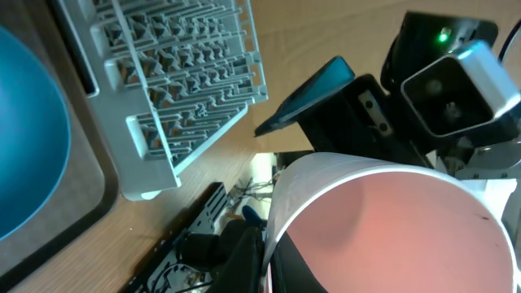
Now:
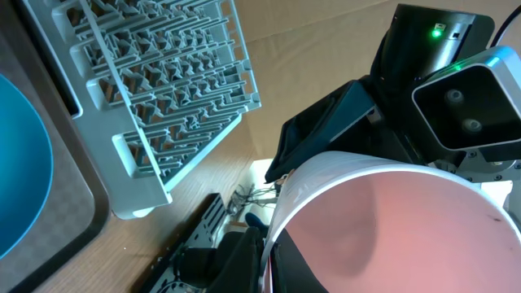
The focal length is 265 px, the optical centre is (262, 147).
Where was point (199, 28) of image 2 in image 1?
[211, 17]
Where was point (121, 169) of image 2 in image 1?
[133, 151]
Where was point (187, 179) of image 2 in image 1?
[193, 166]
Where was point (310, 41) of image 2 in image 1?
[321, 36]
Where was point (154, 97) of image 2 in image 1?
[168, 81]
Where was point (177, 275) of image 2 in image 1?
[179, 259]
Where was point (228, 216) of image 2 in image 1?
[226, 207]
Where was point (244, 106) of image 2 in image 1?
[251, 97]
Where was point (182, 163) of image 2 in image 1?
[191, 149]
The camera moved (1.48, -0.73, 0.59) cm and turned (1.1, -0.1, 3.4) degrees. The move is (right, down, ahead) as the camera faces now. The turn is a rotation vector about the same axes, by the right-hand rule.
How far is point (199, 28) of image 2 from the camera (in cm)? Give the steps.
Same point in image 1: (211, 17)
Lens distortion: small
Without the rotation = (211, 17) rotated by (-1.1, 0.1, -3.4) degrees = (205, 26)
Disparity in x = 205 - 199 = 6 px, too small to triangulate
Estimated depth ≈ 64.7 cm
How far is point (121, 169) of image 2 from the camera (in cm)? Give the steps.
Same point in image 1: (133, 151)
Lens distortion: small
Without the rotation = (133, 151) rotated by (-1.1, 0.1, -3.4) degrees = (134, 164)
Disparity in x = 134 - 121 = 13 px
Pixels from centre = 134 - 262 = -128 px
Depth = (focal length * move right - pixels from centre * move ahead) / disparity = (265 * 1.48 - (-128) * 0.59) / 13 = (392.2 - (-75.52)) / 13 = 467.72 / 13 = 36.0 cm
